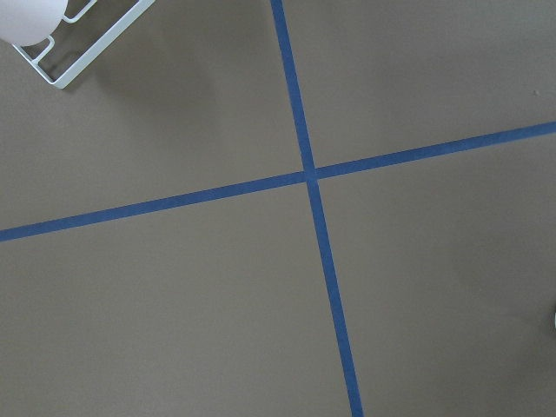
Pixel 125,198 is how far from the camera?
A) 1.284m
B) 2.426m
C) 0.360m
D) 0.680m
C) 0.360m
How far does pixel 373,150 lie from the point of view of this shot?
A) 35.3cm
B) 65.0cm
A) 35.3cm
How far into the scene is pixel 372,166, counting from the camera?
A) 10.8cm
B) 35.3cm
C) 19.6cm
B) 35.3cm
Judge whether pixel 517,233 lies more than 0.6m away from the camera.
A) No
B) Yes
A) No
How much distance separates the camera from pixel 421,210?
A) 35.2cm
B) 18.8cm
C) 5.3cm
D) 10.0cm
A) 35.2cm
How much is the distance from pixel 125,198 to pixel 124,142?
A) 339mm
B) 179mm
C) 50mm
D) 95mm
C) 50mm
